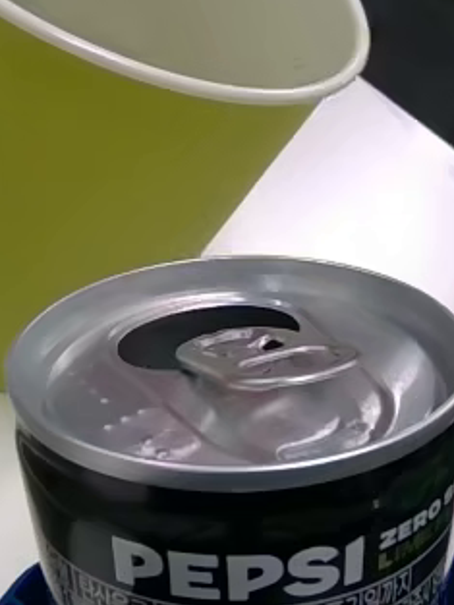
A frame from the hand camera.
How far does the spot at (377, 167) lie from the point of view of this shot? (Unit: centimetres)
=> 70.5 cm.
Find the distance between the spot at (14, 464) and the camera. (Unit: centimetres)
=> 38.2 cm.
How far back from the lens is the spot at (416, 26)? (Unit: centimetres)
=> 308.4 cm.
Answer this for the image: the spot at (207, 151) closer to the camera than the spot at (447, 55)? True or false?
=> True.
